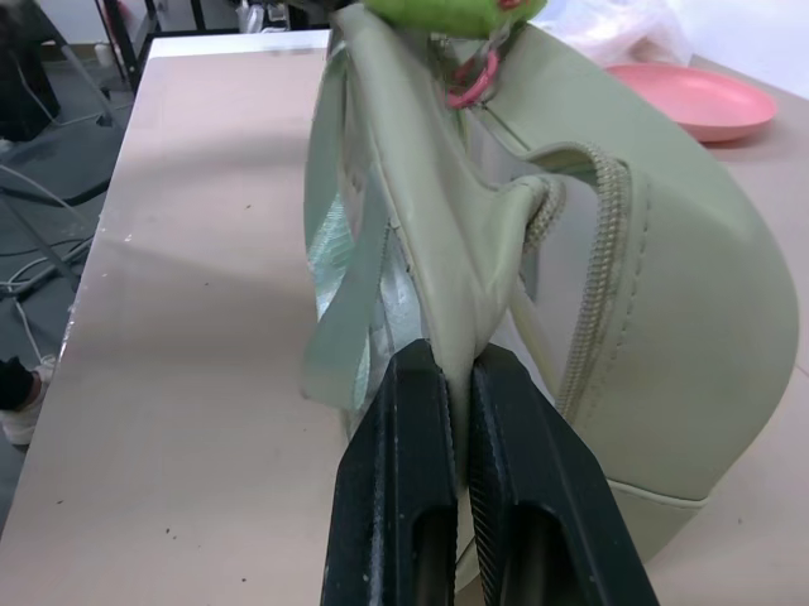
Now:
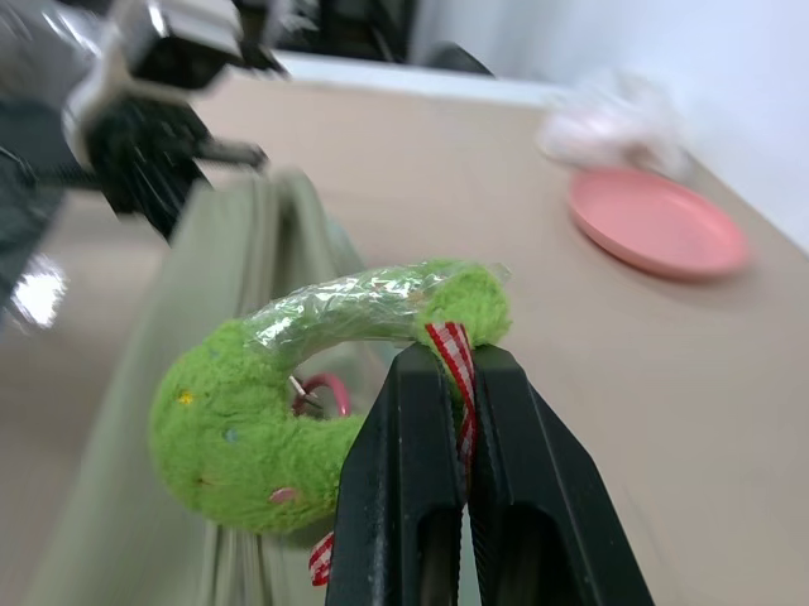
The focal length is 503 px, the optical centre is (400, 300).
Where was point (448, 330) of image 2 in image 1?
moved
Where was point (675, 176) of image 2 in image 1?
[683, 63]
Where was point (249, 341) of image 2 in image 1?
moved
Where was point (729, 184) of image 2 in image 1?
[738, 66]
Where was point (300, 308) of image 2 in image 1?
moved
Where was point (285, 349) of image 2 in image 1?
moved
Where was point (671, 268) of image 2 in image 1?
[709, 130]
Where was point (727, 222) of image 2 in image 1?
[749, 89]
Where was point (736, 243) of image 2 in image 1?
[763, 103]
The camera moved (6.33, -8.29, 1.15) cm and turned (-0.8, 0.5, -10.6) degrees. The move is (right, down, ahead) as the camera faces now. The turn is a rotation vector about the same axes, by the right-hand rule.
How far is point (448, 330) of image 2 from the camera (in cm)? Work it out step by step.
Match in image 1: it moved, so can't triangulate
Estimated depth: about 8.4 cm
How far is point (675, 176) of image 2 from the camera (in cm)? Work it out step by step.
Match in image 1: (683, 63)
Lens distortion: small
With the camera's turn undone = (683, 63) rotated by (0.8, -0.5, 10.6) degrees = (718, 112)
Disparity in y = 112 - 176 = -64 px
Pixels from centre = 112 - 300 = -188 px
Depth = (focal length * move down - pixels from centre * move ahead) / disparity = (503 * (-8.29) - (-188) * 1.15) / (-64) = (-4169.87 - (-216.2)) / (-64) = -3953.67 / (-64) = 61.8 cm
